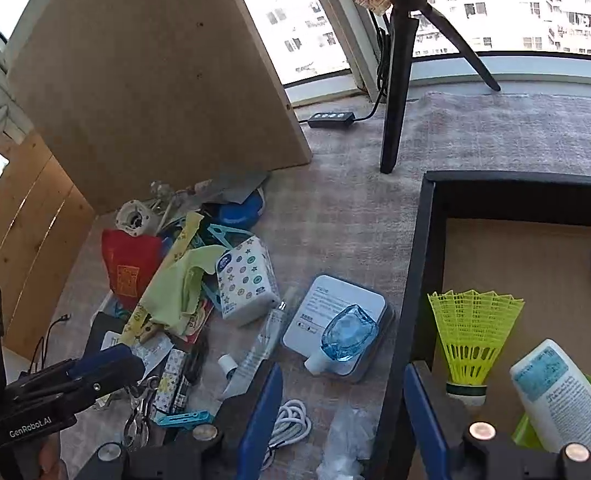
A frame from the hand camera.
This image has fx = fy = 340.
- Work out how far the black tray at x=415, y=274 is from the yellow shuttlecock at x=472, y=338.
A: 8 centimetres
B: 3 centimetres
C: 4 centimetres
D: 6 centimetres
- D: 6 centimetres
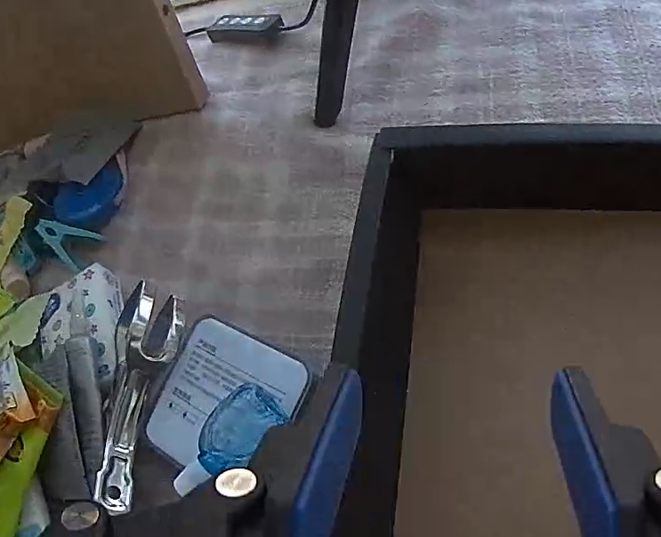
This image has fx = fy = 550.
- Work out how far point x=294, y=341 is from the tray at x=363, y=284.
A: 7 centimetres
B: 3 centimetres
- A: 7 centimetres
